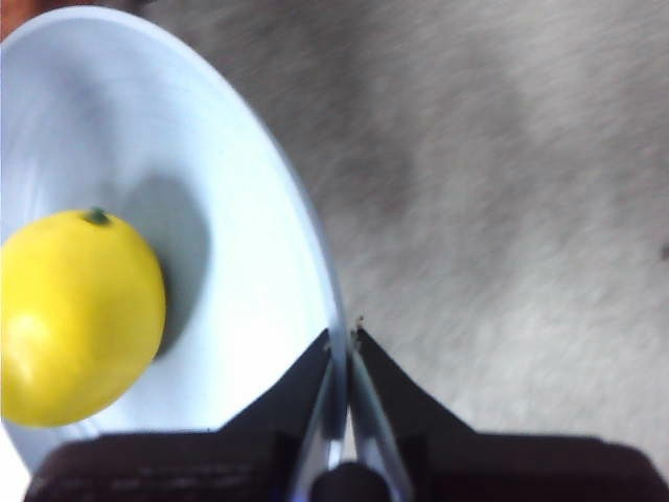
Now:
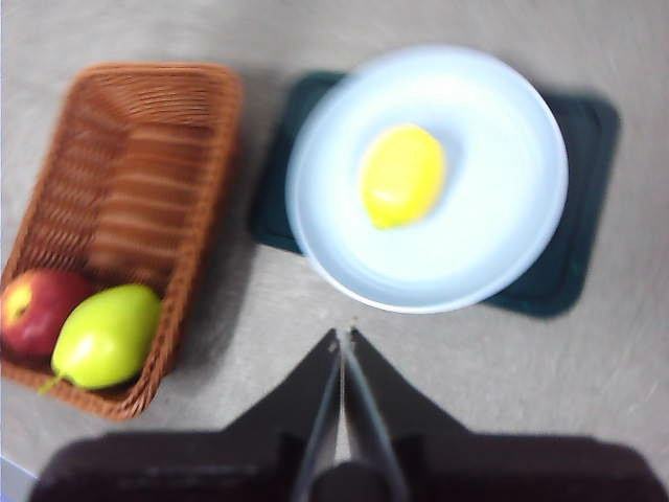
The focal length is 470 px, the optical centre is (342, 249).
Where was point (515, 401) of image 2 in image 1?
[559, 60]
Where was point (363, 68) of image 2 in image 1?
out of view
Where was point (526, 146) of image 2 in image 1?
out of view
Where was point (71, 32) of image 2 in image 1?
out of view
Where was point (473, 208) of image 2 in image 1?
out of view
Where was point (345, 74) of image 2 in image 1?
out of view
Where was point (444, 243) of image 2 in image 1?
out of view
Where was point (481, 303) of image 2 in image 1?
out of view
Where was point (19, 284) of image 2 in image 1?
out of view
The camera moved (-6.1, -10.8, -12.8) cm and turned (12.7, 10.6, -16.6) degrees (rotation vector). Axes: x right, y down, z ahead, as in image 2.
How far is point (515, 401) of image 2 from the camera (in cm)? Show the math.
Same point in image 1: (559, 60)
Lens distortion: small
With the camera's turn undone = (559, 60) rotated by (-12.7, -10.6, 16.6) degrees = (479, 229)
Disparity in y = 229 − 401 = -172 px
Pixels from centre = 229 − 249 = -20 px
Depth = (focal length × move down − pixels from centre × move ahead) ÷ disparity = (470 × (-10.8) − (-20) × (-12.8)) ÷ (-172) = (-5076 − 256) ÷ (-172) = -5332 ÷ (-172) = 31.0 cm
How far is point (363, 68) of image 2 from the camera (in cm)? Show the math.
Same point in image 1: out of view, so can't triangulate
Depth by eye ≈ 41.2 cm
